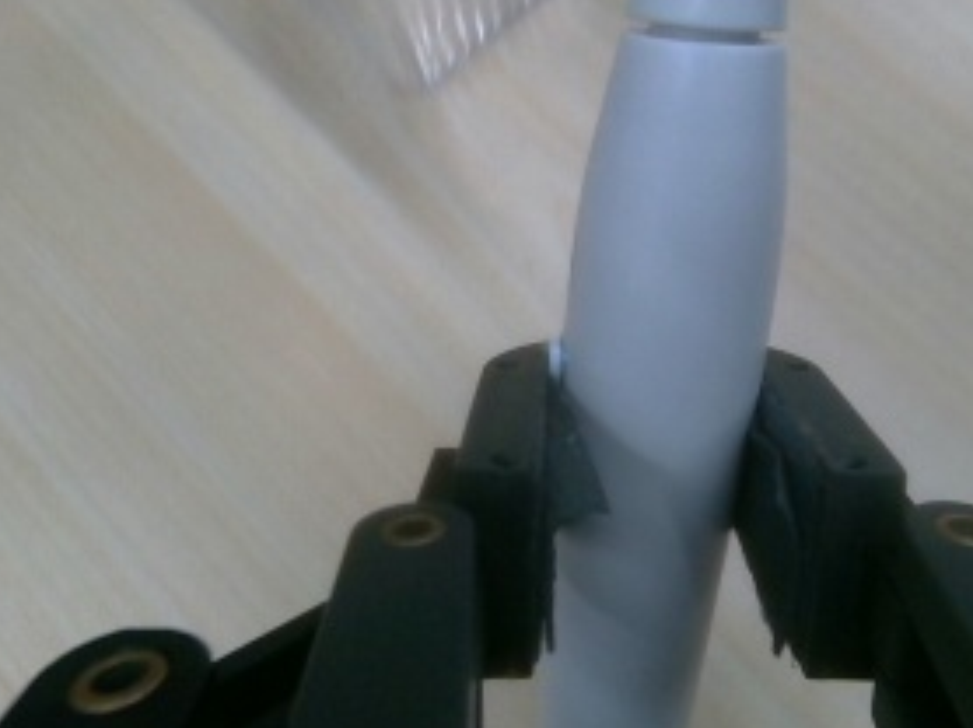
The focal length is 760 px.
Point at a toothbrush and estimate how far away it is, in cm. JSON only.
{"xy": [673, 271], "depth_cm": 8.1}
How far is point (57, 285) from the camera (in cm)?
20.7
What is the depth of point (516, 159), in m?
0.21
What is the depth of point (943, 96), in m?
0.20
